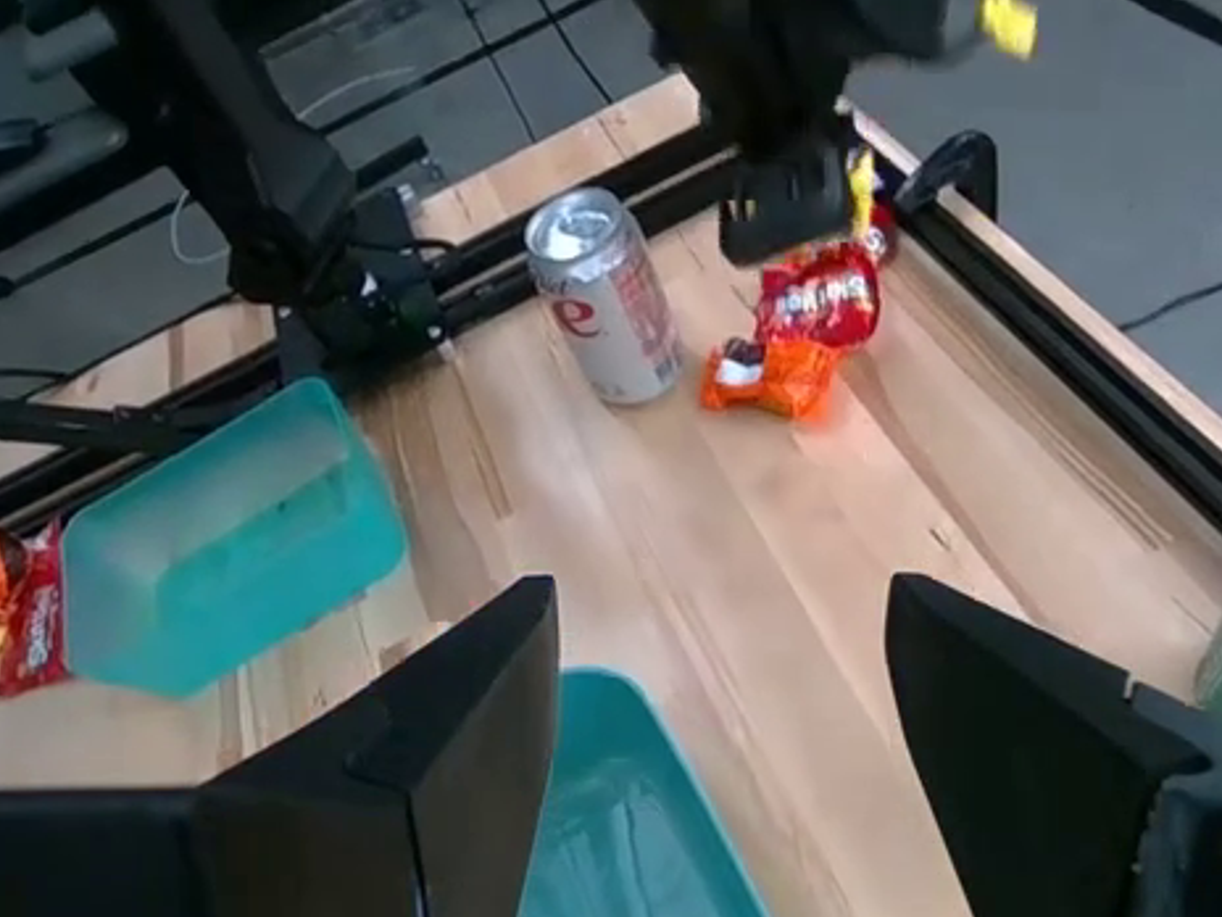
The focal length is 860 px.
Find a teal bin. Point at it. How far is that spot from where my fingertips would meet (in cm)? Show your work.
Where the fingertips would meet: at (736, 609), depth: about 10.9 cm
Teal bin: at (248, 533), depth: about 56.8 cm
Forward = object depth - fingertip depth = 56.8 - 10.9 = 45.9 cm
Right of the fingertips: about -28.1 cm
Down from the fingertips: about 2.8 cm
Straight-line distance = sqrt(forward^2 + right^2 + down^2) = sqrt(45.9^2 + (-28.1)^2 + 2.8^2) = 53.9 cm
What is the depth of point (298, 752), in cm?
6.3
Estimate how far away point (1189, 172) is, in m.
1.655
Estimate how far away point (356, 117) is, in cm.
268.4
